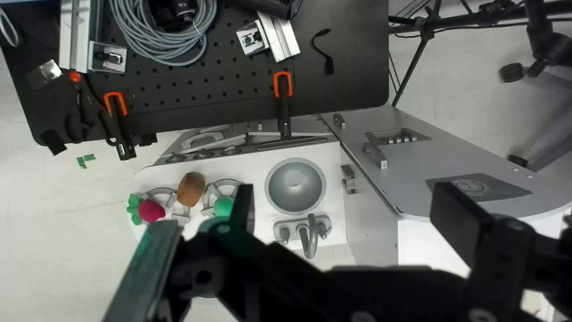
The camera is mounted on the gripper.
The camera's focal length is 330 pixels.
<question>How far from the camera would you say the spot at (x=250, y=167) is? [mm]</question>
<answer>Approximately 845 mm</answer>
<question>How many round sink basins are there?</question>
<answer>There is one round sink basin.</answer>
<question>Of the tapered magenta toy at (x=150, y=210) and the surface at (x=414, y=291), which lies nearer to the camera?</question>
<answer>The surface at (x=414, y=291)</answer>
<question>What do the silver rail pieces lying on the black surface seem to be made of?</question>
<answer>Metal, probably aluminium</answer>
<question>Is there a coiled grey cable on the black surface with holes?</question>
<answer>Yes, near the top</answer>
